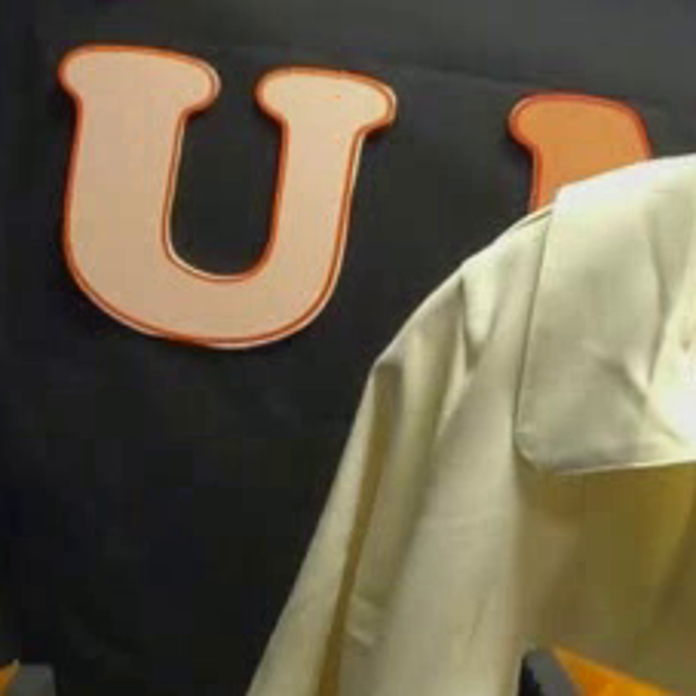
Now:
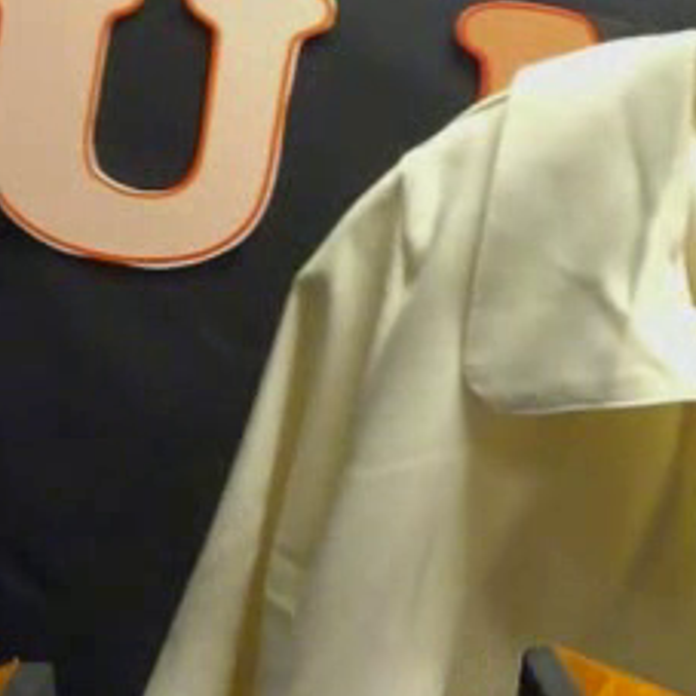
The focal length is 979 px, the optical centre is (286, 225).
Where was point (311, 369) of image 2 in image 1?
[386, 442]
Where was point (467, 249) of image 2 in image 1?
[518, 341]
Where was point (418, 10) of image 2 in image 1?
[472, 103]
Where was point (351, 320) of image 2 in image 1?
[420, 400]
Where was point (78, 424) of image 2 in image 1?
[153, 490]
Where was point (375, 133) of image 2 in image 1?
[434, 222]
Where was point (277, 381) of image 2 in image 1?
[357, 453]
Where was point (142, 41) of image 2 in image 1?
[215, 135]
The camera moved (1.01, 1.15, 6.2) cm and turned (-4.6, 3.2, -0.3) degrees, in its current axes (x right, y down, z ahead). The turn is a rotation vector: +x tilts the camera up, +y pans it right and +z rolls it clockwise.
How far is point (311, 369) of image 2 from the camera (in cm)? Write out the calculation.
In image 1: (386, 442)
Lens distortion: too large to triangulate
Estimated depth ≈ 33.7 cm
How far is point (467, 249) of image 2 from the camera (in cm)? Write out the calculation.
In image 1: (518, 341)
Lens distortion: too large to triangulate
Estimated depth ≈ 29.7 cm
